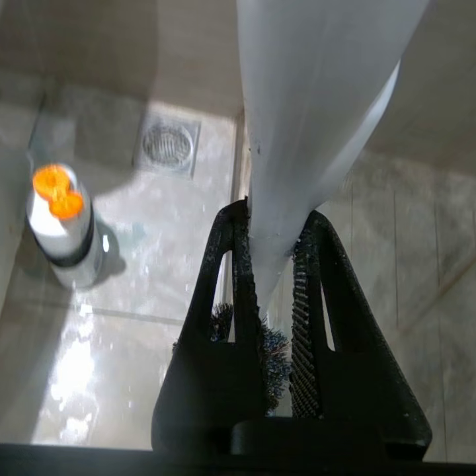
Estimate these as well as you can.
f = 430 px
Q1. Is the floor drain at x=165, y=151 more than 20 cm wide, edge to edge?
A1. No.

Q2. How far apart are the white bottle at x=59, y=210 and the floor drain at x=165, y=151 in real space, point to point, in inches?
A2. About 14.2 in.

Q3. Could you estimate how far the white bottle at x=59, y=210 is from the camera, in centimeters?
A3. About 36.9 cm.

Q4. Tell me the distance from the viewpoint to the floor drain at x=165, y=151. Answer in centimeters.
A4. About 70.7 cm.

